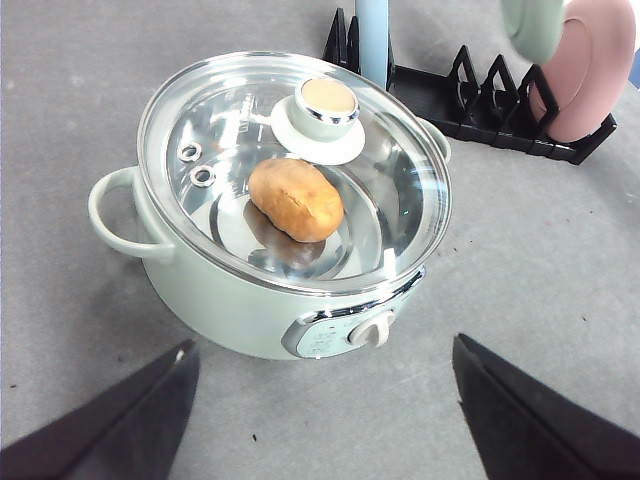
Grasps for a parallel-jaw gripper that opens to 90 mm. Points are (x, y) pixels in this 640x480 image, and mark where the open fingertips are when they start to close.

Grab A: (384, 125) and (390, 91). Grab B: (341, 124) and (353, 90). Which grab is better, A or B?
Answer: B

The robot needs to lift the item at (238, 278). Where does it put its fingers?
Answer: [[316, 110], [328, 81]]

